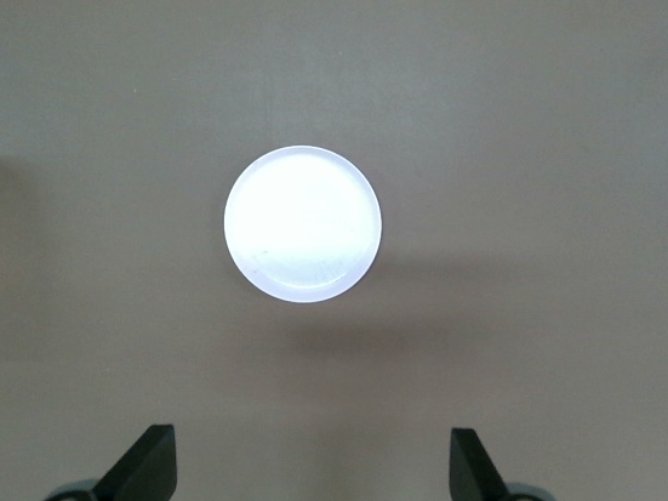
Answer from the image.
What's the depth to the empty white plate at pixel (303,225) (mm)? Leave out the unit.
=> 570
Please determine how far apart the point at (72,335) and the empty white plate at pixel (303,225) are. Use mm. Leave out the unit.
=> 329
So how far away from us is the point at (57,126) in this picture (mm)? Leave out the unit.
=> 563
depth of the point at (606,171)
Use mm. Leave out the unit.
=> 551
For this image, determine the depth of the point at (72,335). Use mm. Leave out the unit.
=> 600
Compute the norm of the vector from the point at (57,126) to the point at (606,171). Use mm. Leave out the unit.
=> 653
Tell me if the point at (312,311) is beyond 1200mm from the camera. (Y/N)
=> N
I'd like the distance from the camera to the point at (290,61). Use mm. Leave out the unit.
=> 544
